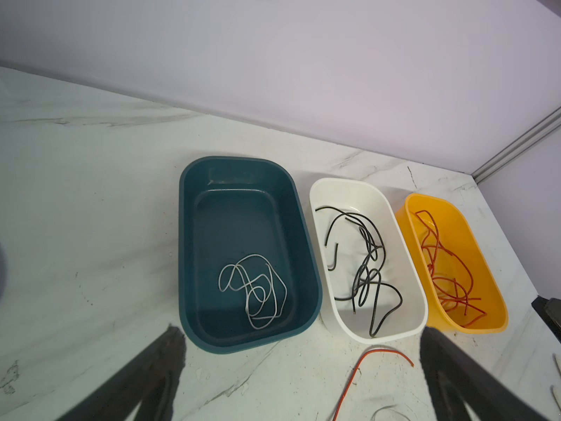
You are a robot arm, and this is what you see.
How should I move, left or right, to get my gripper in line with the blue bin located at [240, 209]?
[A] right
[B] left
B
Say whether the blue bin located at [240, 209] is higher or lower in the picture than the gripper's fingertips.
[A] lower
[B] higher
B
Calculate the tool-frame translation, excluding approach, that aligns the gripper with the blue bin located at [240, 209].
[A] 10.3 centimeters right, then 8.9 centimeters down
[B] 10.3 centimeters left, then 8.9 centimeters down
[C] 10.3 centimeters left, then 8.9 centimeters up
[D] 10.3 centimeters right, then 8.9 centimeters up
B
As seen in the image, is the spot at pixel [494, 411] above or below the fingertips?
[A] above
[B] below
B
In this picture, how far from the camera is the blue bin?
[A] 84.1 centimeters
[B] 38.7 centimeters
B
